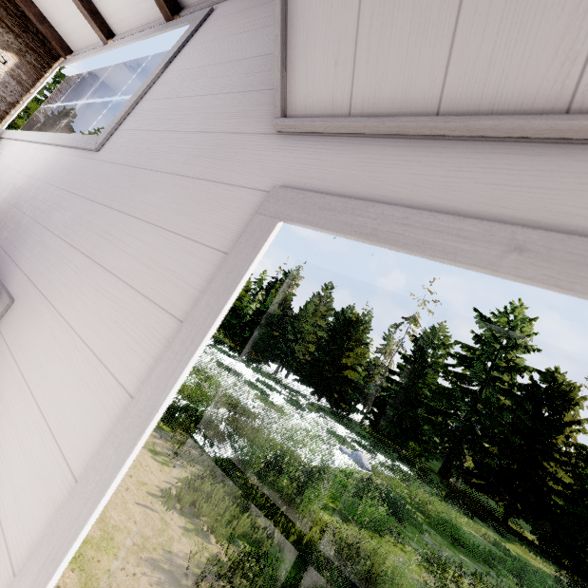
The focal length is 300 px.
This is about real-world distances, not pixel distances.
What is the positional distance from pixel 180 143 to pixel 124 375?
964mm

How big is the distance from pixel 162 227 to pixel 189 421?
28.7 ft

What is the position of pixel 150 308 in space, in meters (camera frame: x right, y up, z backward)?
(-0.42, -0.04, -0.89)

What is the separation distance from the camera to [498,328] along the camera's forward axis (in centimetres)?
3877

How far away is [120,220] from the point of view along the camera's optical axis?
1.21 m

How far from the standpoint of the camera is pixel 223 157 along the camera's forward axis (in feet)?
3.54

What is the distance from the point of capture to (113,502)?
4654 millimetres

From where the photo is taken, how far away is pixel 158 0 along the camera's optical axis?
2.10 meters

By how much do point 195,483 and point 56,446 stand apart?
6.27 meters

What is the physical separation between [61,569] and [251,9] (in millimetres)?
2313

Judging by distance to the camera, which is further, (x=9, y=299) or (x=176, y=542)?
(x=176, y=542)

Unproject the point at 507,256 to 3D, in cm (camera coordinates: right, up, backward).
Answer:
(36, 6, -50)

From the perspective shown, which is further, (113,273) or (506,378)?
(506,378)

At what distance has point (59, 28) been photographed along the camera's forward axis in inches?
130

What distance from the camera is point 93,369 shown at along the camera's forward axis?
880 mm

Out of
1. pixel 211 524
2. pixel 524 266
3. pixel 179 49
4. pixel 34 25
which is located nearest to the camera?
pixel 524 266

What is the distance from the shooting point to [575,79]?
1.77ft

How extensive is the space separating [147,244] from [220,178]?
0.34 meters

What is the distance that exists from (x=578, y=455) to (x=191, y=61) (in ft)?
245

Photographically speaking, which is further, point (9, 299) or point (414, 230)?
point (9, 299)

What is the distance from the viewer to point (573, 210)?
0.51m

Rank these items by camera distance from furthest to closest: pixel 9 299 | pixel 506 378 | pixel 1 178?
pixel 506 378 > pixel 1 178 > pixel 9 299

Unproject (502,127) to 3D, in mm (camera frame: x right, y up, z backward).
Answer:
(419, 334, -607)
